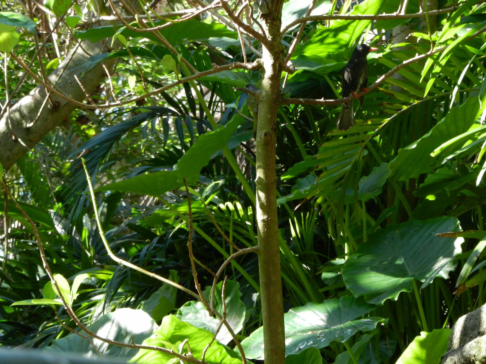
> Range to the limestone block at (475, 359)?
194.4 cm.
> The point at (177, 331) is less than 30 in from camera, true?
No
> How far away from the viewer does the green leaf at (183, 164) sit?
That's 272.7 cm.
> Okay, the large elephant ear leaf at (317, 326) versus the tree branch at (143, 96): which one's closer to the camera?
The tree branch is closer to the camera.
